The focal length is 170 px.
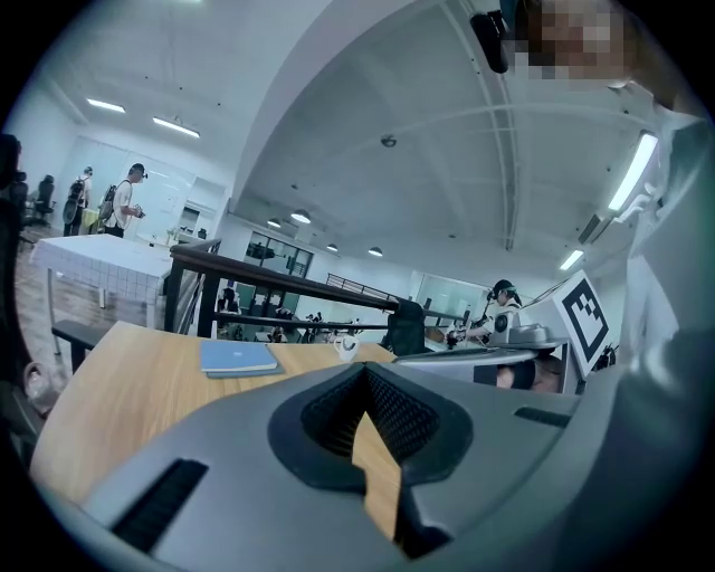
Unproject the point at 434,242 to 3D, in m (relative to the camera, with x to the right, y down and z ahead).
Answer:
(2.397, -1.281, 5.082)

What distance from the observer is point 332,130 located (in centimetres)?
202.6

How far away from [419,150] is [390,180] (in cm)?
98.3

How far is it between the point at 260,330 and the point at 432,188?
536.3cm

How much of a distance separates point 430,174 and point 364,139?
1.342 metres

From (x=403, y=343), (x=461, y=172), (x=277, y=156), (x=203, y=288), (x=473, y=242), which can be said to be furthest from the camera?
(x=473, y=242)

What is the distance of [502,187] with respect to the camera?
2255 millimetres

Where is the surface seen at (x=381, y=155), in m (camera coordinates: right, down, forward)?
(0.375, -2.153, 2.448)

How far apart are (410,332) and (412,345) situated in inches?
4.61

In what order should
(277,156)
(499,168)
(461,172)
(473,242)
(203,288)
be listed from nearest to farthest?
(203,288) < (499,168) < (461,172) < (277,156) < (473,242)

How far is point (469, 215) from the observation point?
136.50 inches

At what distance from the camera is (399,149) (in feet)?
7.278

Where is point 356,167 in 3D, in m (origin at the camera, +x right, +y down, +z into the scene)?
(-0.046, -2.221, 2.859)

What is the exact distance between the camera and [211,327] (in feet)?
1.834

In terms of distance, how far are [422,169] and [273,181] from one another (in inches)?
142.62

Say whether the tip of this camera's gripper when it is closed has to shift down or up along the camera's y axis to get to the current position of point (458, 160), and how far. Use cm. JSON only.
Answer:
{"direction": "up", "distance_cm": 199.9}

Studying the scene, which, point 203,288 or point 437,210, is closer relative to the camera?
point 203,288

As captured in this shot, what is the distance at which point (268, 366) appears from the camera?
0.422 metres

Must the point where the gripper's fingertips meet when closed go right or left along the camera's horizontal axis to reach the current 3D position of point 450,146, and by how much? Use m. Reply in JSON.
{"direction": "right", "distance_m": 1.334}

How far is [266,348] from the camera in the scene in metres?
0.504

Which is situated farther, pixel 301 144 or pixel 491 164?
pixel 301 144

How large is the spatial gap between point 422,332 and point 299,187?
170.86 inches

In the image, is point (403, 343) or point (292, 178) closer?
point (403, 343)

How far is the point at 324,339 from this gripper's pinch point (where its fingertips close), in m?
4.169

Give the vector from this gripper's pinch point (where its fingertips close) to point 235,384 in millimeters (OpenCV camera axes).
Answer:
(-312, 197, 210)

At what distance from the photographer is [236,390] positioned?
306 mm

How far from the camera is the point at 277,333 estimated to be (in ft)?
13.251
